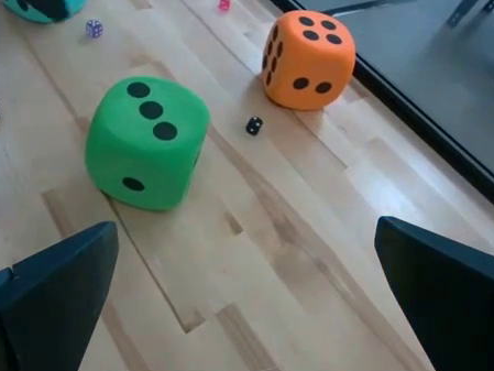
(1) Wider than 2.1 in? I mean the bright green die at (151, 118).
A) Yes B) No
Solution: A) Yes
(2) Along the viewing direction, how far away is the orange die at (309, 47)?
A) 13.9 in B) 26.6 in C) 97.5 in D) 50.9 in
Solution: A) 13.9 in
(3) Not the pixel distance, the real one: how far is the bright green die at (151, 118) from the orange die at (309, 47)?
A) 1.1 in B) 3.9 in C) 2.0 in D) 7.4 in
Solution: D) 7.4 in
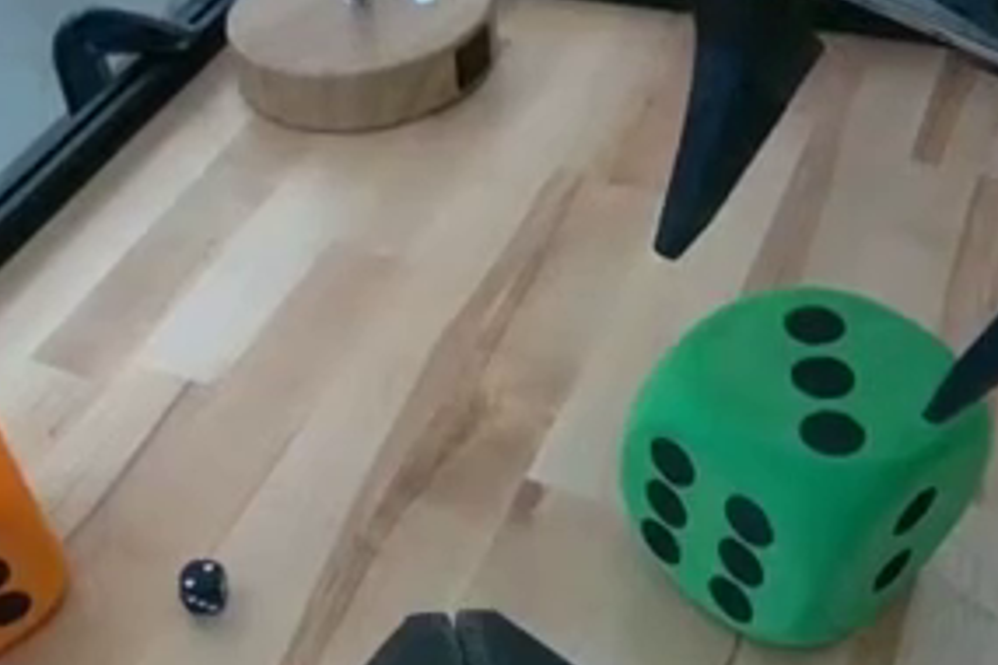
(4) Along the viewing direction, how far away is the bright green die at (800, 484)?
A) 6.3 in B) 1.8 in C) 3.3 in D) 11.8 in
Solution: D) 11.8 in
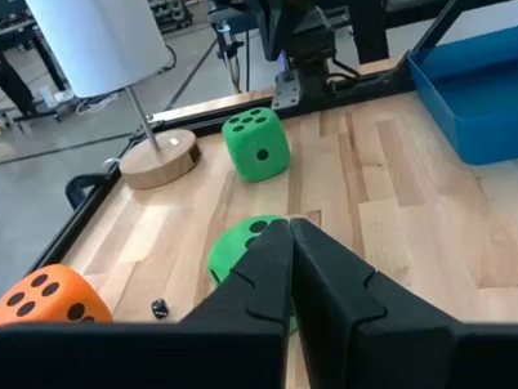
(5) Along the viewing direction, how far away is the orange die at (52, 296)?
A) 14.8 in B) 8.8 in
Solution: A) 14.8 in
